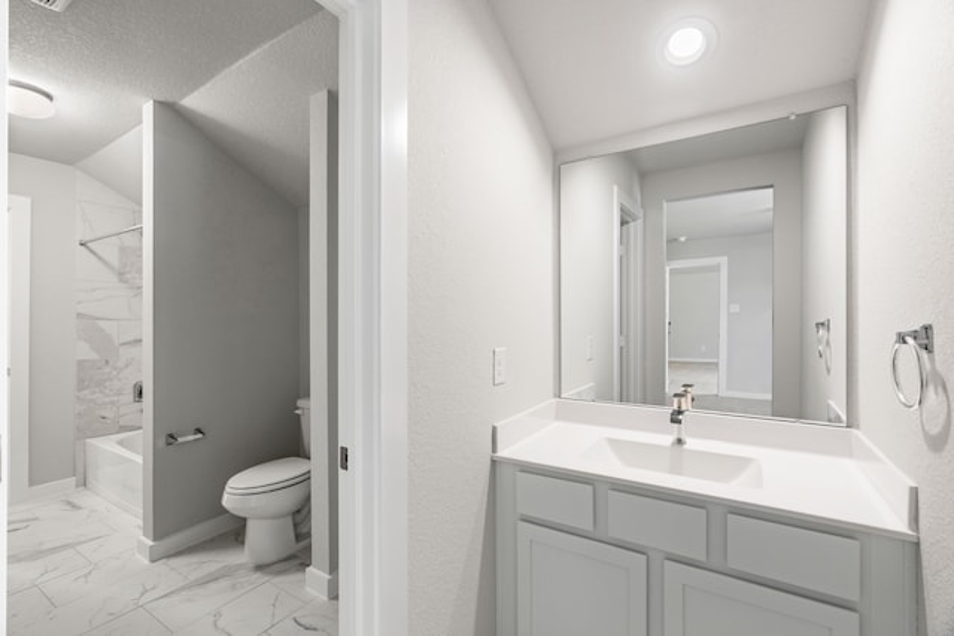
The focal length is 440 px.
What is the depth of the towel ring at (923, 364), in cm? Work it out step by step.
Endpoints: (912, 329), (912, 409)
Real size ≈ 15.3 cm
Size in pixels = 409 - 329 = 80 px
Depth = focal length × real size / size in pixels = 440 × 15.3 / 80 = 84.2 cm
